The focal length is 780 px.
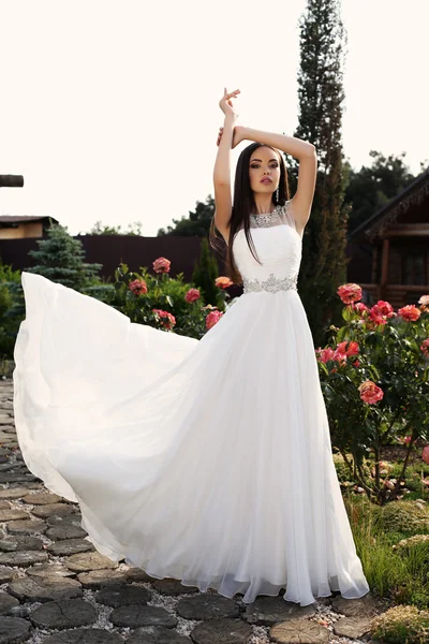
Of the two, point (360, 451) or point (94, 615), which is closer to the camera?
point (94, 615)

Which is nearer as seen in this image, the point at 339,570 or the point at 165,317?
the point at 339,570

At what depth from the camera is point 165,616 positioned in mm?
3463

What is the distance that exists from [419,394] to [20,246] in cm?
1949

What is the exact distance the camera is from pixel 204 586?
3.65 metres

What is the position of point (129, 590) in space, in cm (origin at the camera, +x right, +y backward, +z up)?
(-41, -377, -129)

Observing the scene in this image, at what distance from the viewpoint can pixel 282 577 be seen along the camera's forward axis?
3.62m

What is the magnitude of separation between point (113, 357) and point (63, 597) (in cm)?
132

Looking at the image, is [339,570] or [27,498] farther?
[27,498]

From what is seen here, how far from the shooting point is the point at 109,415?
4121mm

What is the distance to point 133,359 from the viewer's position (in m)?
4.42

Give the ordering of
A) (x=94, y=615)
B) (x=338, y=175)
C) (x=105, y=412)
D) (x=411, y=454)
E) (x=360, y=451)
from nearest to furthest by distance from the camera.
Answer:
(x=94, y=615) → (x=105, y=412) → (x=360, y=451) → (x=411, y=454) → (x=338, y=175)

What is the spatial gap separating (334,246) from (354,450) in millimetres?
11639

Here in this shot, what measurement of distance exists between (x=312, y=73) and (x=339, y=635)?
1564 cm

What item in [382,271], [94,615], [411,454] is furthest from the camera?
[382,271]

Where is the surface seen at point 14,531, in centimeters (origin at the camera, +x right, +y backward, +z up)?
(-120, -471, -126)

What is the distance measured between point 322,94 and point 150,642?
15523 millimetres

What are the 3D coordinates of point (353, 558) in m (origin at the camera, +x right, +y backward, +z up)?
(0.67, -3.77, -1.14)

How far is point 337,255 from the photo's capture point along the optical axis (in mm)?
16453

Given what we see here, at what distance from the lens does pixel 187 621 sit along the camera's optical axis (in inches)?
135

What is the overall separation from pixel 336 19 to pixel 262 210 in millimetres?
15051

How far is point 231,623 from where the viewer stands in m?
3.40

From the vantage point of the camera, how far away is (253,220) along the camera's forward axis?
397 cm
